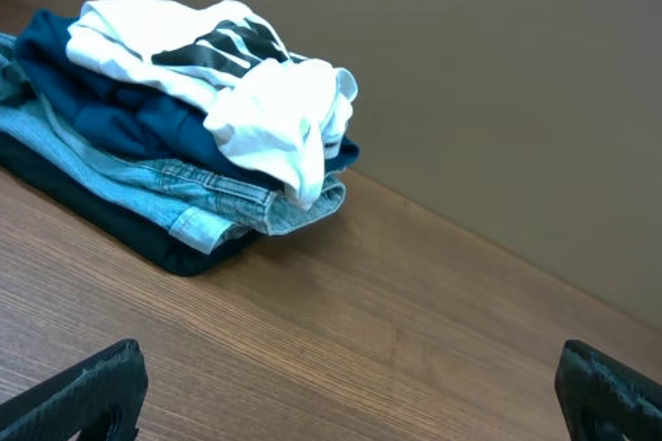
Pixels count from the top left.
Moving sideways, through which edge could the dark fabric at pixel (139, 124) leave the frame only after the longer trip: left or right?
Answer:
right
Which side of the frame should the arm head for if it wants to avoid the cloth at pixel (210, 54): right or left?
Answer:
right
